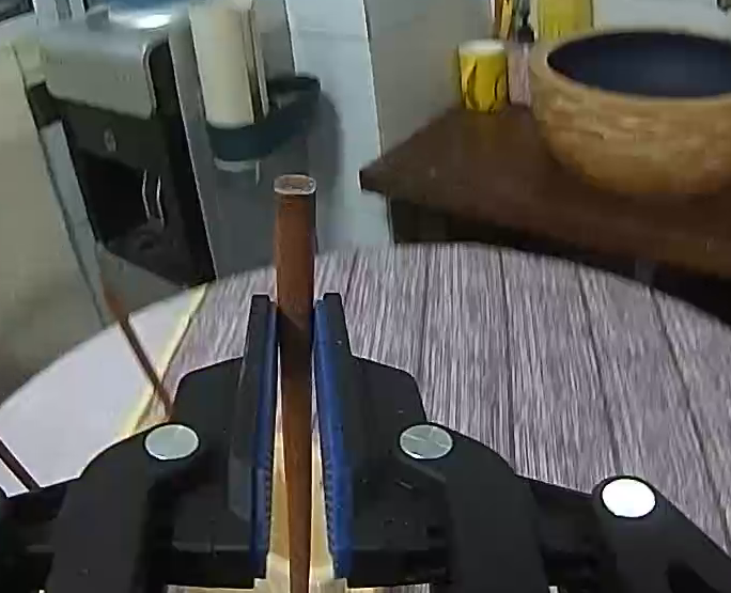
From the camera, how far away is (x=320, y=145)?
3.586 ft

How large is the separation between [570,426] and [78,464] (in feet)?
1.376

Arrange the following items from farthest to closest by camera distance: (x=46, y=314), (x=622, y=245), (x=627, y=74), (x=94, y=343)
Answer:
(x=46, y=314) > (x=627, y=74) > (x=622, y=245) > (x=94, y=343)

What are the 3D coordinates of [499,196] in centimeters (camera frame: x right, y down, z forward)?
(18.0, -13.0, 86.2)

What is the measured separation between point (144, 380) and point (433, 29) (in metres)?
0.754

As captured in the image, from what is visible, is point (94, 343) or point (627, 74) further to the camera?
point (627, 74)

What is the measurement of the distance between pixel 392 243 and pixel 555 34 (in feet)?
1.519

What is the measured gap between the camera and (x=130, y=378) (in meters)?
0.625

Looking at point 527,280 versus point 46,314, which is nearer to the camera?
point 527,280

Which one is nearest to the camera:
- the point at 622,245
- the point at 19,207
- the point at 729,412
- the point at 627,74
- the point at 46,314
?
the point at 729,412

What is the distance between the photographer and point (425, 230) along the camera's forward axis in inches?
40.97

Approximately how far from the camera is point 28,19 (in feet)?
3.192

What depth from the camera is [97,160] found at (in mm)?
1072

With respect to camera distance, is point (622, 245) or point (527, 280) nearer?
point (527, 280)

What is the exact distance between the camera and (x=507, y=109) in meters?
1.102

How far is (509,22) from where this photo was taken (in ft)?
3.611

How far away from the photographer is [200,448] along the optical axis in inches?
3.20

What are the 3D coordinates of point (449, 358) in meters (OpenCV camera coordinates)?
(0.079, 0.060, 0.619)

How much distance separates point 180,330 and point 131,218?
0.589 metres

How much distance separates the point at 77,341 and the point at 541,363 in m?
0.973

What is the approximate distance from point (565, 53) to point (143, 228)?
0.823m

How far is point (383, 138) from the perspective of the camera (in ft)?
3.325

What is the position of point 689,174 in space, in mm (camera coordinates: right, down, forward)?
(404, -130, 734)
